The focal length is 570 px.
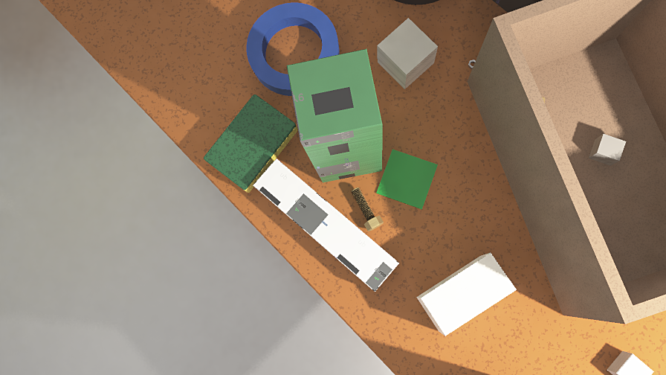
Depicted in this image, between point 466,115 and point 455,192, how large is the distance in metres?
0.10

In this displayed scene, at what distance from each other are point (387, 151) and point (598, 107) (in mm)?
259

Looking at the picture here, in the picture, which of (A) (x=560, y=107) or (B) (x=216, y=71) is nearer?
(A) (x=560, y=107)

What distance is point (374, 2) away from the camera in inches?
29.23

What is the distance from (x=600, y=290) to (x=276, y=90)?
0.43 m

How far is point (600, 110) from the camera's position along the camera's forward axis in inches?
27.20

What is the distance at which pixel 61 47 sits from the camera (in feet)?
5.43

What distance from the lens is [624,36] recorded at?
27.01 inches

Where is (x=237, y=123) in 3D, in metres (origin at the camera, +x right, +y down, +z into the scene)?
(-0.117, -0.079, 0.702)

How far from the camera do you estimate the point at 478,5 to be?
0.73 m

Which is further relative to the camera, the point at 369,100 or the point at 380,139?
the point at 380,139

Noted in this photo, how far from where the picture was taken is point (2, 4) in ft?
5.57

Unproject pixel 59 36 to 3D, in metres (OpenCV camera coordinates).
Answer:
(-0.792, -0.437, 1.663)

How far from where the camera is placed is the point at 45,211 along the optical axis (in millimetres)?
1573

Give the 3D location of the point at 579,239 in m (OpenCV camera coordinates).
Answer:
(0.226, 0.048, 0.526)

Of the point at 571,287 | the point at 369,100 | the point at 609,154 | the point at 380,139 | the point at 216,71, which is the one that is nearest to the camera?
the point at 369,100

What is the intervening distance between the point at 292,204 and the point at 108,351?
1.06 metres

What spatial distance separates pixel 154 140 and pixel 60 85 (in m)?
0.33

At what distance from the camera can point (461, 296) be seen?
0.60 metres

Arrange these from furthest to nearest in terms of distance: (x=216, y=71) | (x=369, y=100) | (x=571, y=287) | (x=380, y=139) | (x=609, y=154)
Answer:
(x=216, y=71)
(x=609, y=154)
(x=571, y=287)
(x=380, y=139)
(x=369, y=100)

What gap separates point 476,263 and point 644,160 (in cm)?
25.1

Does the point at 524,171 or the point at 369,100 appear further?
the point at 524,171

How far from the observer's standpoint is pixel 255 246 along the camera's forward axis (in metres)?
1.51
